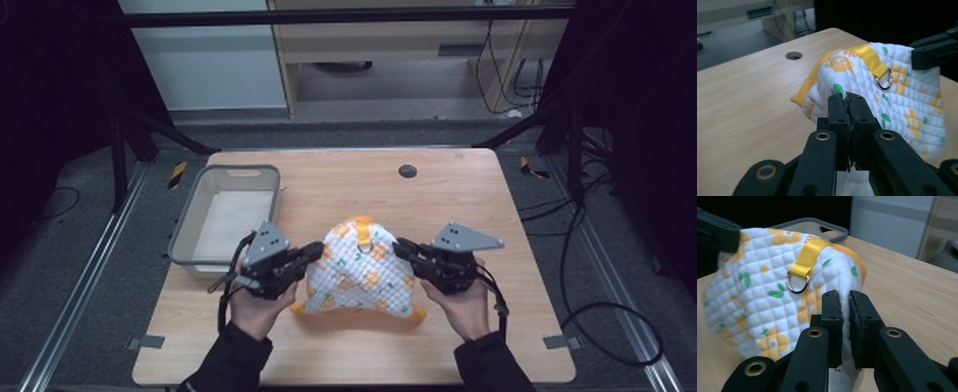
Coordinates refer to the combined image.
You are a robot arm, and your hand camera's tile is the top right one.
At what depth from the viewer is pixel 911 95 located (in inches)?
7.12

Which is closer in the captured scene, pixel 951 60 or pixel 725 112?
pixel 951 60

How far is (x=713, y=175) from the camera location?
260 mm

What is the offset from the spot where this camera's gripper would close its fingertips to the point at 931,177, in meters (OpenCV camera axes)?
(0.019, 0.014, -0.066)

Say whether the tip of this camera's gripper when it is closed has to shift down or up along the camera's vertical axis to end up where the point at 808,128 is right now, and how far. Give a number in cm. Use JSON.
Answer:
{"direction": "down", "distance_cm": 4.8}

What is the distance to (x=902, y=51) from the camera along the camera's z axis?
179mm

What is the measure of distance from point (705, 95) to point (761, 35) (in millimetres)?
1635

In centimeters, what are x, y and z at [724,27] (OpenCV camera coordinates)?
(-72.8, -49.8, 123.8)

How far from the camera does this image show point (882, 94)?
0.167m

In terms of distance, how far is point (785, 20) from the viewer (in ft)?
5.051

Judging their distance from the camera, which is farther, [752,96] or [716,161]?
[752,96]

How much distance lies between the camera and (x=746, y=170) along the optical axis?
268mm

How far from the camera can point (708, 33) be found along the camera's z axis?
1.799 m

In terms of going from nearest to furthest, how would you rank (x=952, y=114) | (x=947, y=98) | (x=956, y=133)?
(x=956, y=133) → (x=952, y=114) → (x=947, y=98)

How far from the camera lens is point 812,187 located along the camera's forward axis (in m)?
0.048

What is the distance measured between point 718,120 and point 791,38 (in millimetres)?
1421

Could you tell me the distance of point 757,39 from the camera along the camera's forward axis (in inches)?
68.94

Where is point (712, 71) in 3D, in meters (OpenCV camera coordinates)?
(-0.292, -0.067, 0.444)

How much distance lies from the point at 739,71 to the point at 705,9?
3.240 feet

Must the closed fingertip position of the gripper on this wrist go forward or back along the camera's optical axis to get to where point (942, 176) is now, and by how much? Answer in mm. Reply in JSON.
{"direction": "back", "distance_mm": 60}

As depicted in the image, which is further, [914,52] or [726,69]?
[726,69]

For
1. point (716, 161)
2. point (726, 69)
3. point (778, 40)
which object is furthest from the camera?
point (778, 40)

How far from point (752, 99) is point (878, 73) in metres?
0.300

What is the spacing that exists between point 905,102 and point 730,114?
31.9 centimetres

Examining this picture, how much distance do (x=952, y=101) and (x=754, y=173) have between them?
18.20 inches

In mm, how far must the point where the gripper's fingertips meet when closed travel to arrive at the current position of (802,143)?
213

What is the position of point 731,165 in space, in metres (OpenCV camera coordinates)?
(-0.149, 0.105, 0.273)
